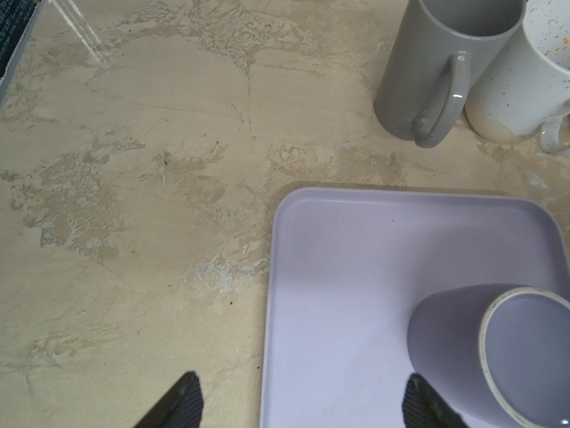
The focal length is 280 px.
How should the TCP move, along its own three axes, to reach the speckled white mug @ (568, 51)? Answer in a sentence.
I'd say 25.2 cm to the right, 11.1 cm up and 24.0 cm forward.

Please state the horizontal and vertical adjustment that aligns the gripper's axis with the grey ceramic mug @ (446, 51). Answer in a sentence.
In the gripper's frame, pointing the fingers straight at the grey ceramic mug @ (446, 51) calls for a shift of 10.5 cm to the right and 10.6 cm up.

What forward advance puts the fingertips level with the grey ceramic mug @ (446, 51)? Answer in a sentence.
That'd be 17.0 cm.

